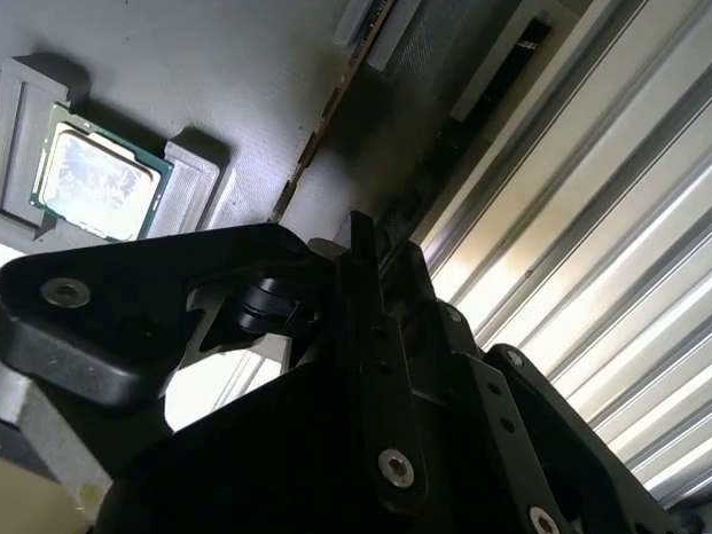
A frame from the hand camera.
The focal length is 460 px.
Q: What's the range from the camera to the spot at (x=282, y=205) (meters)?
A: It's about 0.158 meters away.
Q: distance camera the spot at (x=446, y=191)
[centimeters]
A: The camera is 16.0 centimeters from the spot at (x=446, y=191).
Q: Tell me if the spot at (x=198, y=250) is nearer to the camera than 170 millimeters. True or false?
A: True
